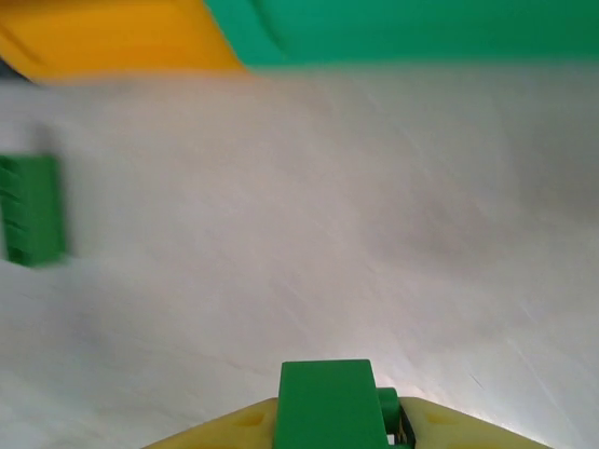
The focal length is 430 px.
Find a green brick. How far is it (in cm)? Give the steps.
Location: (30, 199)
Edges: (25, 156), (37, 265)
Span in pixels = sqrt((37 - 25)^2 + (265 - 156)^2) = 110 px
Real span: about 6.1 cm
Depth = focal length * real span / span in pixels = 430 * 6.1 / 110 = 23.8 cm
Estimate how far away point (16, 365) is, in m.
0.318
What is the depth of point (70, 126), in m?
0.233
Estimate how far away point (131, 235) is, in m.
0.229
